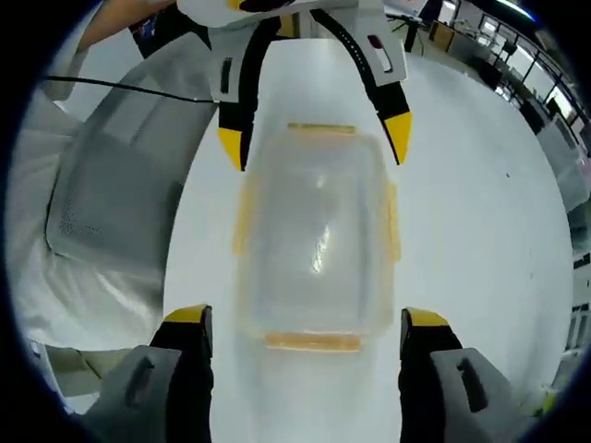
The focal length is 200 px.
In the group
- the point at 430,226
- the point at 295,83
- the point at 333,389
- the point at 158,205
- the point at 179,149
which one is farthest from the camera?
the point at 295,83

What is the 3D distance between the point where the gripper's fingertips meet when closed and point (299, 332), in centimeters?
6.7

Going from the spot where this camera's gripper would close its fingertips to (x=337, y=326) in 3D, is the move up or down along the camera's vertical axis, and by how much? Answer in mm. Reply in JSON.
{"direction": "down", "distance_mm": 44}

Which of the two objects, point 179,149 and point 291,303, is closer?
point 291,303

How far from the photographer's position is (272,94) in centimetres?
28.4

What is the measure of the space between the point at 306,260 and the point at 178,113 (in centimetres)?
31.8

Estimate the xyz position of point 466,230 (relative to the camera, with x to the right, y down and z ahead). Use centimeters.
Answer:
(21.9, 0.7, 19.3)

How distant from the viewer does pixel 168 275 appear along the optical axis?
7.59 inches

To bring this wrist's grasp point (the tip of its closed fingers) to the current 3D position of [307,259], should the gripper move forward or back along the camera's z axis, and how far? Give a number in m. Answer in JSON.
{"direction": "forward", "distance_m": 0.066}

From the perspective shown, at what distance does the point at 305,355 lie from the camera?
162 millimetres

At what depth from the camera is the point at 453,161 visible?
22.8cm

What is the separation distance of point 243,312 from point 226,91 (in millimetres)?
194

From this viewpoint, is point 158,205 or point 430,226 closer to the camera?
point 430,226

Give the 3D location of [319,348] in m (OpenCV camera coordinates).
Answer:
(0.016, 0.121, 0.164)

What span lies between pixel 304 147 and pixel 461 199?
0.232 m

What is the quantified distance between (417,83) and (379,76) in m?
0.394

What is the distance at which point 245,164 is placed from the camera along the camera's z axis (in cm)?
15.2

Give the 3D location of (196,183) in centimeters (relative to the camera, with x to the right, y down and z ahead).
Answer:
(-14.3, -5.6, 23.0)

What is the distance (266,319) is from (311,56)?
1.726 feet

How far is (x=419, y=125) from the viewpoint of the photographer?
0.252m

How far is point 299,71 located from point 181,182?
12.30 inches

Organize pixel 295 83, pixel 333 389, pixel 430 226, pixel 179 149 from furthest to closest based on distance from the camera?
1. pixel 295 83
2. pixel 179 149
3. pixel 430 226
4. pixel 333 389

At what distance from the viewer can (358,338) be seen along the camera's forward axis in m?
0.165

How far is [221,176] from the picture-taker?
0.757ft

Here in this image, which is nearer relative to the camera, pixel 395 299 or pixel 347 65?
pixel 395 299

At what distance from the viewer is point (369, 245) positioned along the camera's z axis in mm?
195

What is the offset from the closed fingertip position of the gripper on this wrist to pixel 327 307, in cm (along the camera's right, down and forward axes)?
(1.3, 2.5, 5.0)
